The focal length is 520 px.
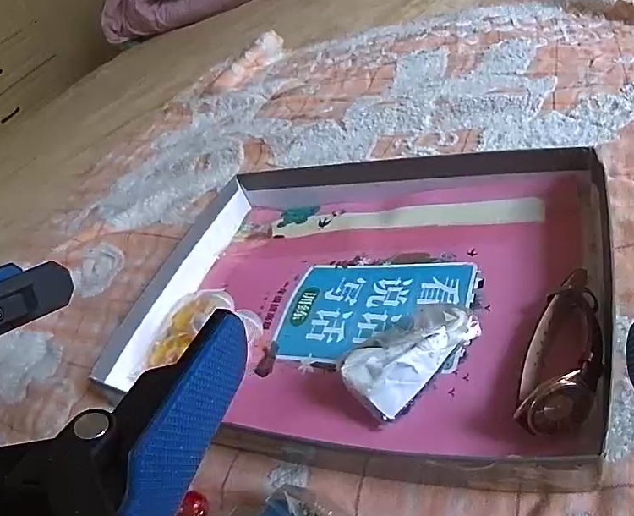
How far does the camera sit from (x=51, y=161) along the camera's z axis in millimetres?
915

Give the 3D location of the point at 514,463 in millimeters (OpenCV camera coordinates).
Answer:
(73, 84, 185)

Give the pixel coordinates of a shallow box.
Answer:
[598,250]

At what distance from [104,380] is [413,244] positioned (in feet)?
0.77

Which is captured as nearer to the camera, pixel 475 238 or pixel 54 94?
pixel 475 238

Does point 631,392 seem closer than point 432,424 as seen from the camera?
Yes

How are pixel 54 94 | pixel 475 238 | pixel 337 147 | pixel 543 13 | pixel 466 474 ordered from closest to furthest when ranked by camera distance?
pixel 466 474 → pixel 475 238 → pixel 337 147 → pixel 543 13 → pixel 54 94

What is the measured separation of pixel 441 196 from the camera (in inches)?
14.92

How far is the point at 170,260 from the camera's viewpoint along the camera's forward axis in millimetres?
393

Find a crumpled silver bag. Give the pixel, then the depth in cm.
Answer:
[412,365], 25.4 cm

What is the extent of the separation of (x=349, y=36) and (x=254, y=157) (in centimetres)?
39.4

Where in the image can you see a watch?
(564, 369)

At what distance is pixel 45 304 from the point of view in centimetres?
19.0

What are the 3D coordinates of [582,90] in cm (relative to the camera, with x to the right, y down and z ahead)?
(25.4, -16.0, 43.6)

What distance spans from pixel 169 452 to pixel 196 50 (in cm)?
123.6

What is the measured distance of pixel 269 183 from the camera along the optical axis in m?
0.45

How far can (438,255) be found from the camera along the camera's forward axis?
0.34 meters

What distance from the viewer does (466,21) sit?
0.67m

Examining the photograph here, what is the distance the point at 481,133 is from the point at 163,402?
414 millimetres

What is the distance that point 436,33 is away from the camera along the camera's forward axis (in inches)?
26.17
